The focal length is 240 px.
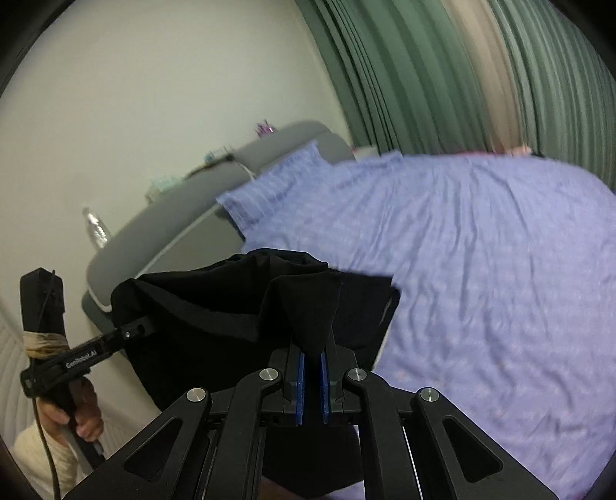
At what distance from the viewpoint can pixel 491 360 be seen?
34.2 centimetres

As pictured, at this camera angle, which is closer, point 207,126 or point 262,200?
point 262,200

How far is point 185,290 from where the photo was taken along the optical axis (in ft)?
0.530

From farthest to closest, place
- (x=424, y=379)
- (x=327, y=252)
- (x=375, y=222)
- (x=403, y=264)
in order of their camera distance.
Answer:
(x=375, y=222), (x=327, y=252), (x=403, y=264), (x=424, y=379)

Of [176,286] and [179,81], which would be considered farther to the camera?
[179,81]

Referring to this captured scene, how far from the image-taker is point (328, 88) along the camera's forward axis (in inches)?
76.54

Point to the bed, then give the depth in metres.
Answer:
(481, 269), 0.501 metres

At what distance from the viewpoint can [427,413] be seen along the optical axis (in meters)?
0.054

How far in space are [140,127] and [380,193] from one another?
3.978ft

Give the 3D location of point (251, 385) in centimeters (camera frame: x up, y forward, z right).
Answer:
(-3.9, 6.7, -1.9)

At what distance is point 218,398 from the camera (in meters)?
0.064

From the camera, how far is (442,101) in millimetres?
1499

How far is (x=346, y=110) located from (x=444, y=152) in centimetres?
105.7

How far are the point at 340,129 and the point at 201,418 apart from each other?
261.6 cm

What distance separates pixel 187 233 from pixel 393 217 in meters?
0.786

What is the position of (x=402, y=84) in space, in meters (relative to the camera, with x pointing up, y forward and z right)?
(1.615, 1.564, 0.823)

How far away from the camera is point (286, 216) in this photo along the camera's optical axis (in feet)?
2.804

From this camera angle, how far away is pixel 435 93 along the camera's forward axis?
4.855 feet
